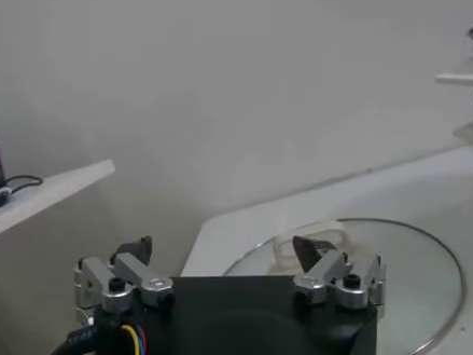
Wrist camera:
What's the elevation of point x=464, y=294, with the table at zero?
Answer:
about 0.0 inches
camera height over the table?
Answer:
about 10.2 inches
